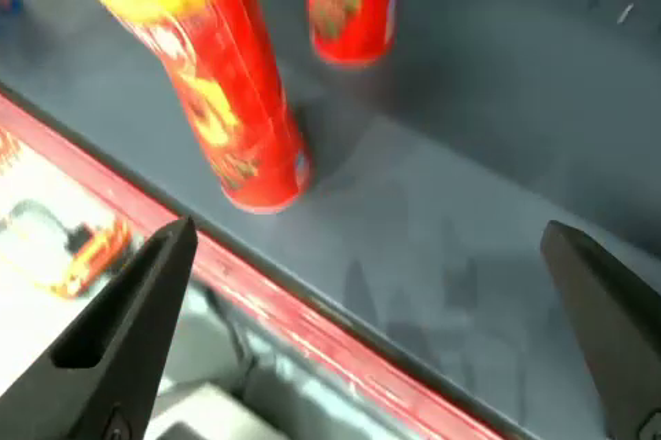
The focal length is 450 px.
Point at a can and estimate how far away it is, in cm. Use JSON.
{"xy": [349, 22], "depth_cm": 31.2}
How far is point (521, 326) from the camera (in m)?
0.27
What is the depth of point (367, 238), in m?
0.30
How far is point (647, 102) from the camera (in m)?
0.33
